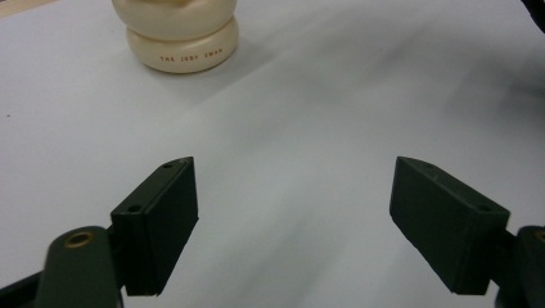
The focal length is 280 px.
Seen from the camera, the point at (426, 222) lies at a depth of 8 cm.
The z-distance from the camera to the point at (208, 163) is 20 cm.
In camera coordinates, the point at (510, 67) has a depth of 29 cm.
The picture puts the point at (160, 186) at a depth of 8 cm.
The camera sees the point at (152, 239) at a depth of 7 cm.
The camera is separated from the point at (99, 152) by 20 cm.
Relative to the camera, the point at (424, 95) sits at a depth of 26 cm.
